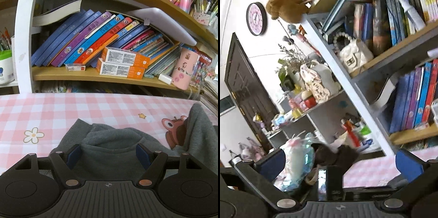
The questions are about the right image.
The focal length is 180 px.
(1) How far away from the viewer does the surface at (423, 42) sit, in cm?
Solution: 49.7
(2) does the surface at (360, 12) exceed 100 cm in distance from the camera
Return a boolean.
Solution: false
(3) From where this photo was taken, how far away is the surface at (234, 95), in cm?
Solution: 250.3
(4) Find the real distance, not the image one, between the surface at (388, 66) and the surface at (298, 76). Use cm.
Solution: 68.6
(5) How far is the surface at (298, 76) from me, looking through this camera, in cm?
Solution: 122.8
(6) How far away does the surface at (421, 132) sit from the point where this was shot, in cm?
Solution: 54.4
